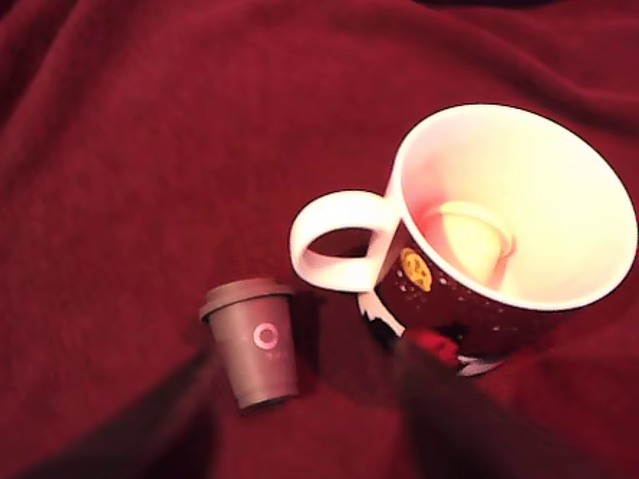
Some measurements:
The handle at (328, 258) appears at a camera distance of 10 in.
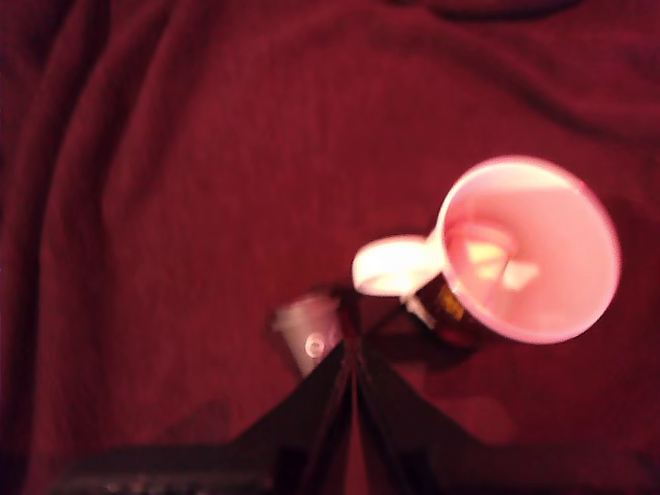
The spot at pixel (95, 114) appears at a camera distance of 10 in.
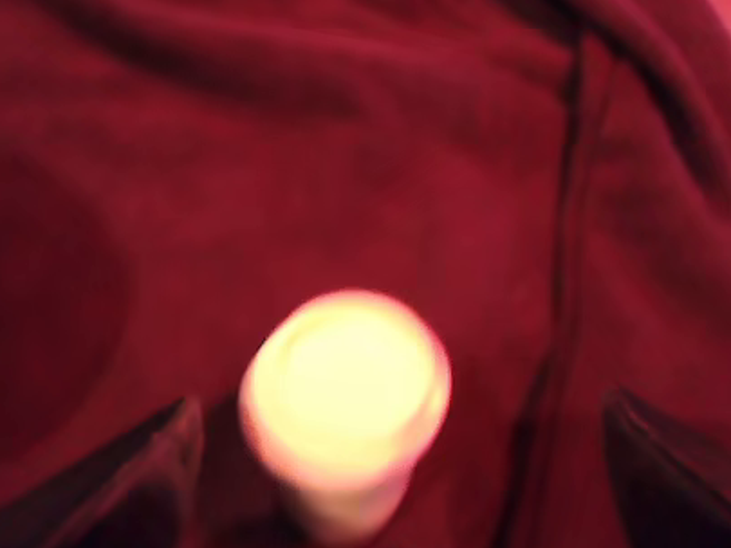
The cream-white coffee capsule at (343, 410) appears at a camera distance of 6 in.
